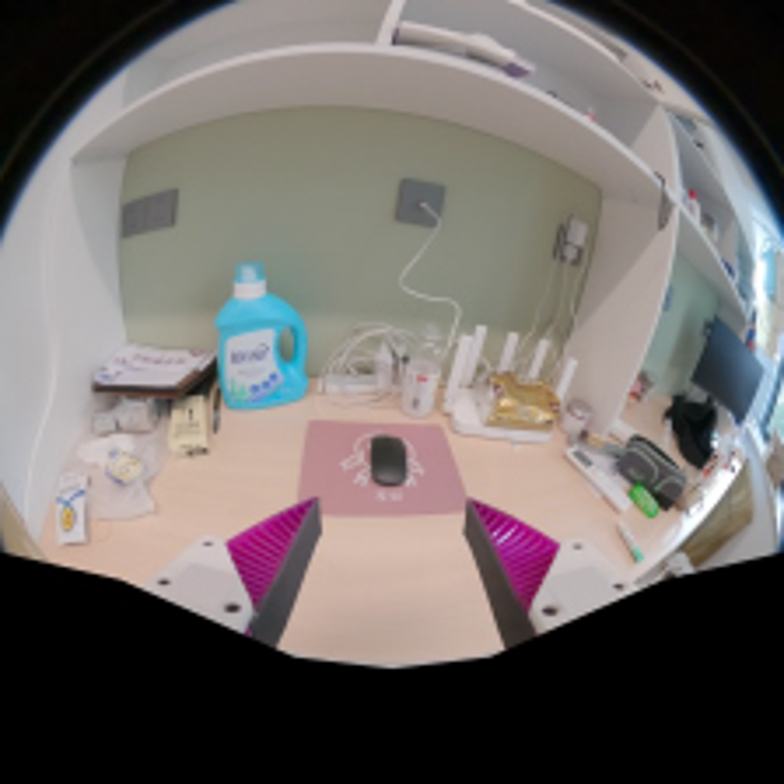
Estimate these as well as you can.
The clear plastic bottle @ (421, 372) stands 18 centimetres high.
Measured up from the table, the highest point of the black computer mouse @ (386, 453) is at 2 centimetres.
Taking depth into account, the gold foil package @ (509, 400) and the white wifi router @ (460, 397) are 12 centimetres apart.
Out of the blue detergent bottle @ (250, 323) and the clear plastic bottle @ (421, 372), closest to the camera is the blue detergent bottle.
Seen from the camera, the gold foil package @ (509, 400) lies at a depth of 56 centimetres.
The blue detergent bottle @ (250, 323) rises 26 centimetres from the table.
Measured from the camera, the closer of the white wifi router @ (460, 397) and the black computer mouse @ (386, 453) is the black computer mouse.
